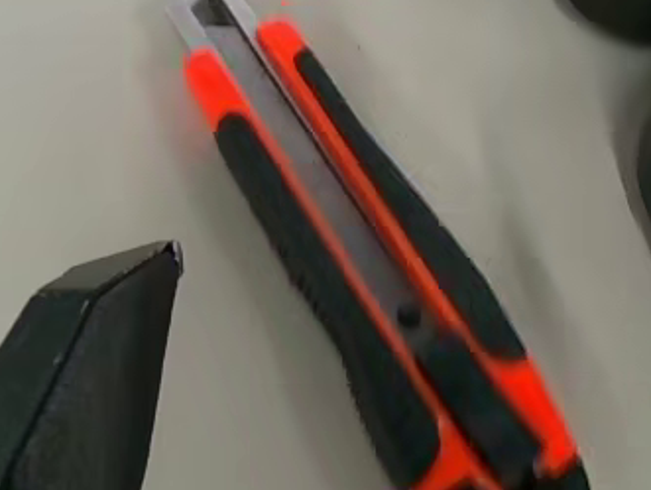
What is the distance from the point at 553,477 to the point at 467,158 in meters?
0.074

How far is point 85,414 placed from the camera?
0.236ft

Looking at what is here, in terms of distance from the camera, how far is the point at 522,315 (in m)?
0.171

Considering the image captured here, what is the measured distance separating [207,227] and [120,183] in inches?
0.84

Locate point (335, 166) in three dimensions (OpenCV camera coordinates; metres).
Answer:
(0.002, -0.018, 0.173)

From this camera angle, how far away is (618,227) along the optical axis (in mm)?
179

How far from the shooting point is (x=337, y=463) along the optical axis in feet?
0.522

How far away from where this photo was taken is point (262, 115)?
178mm

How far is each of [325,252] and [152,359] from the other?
75 mm

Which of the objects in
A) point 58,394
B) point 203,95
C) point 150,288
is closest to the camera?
point 58,394

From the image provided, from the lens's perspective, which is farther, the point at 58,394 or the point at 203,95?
the point at 203,95

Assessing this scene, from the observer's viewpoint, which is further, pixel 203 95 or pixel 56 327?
pixel 203 95

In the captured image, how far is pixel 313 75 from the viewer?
176 millimetres

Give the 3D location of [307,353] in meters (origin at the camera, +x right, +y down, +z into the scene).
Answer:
(-0.003, 0.023, 0.165)

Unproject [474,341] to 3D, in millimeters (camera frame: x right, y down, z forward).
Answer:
(30, 20, 156)

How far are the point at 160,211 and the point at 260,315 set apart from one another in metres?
0.032

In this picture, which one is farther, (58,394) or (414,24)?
(414,24)

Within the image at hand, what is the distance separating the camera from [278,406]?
16.1cm

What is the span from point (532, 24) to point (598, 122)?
1.23 inches

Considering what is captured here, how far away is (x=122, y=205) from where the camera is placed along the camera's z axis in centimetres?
17.1

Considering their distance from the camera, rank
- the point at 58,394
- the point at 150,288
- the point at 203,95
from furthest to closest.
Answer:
the point at 203,95, the point at 150,288, the point at 58,394

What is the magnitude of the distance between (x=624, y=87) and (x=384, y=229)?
0.078 metres

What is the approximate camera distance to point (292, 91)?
0.583 ft
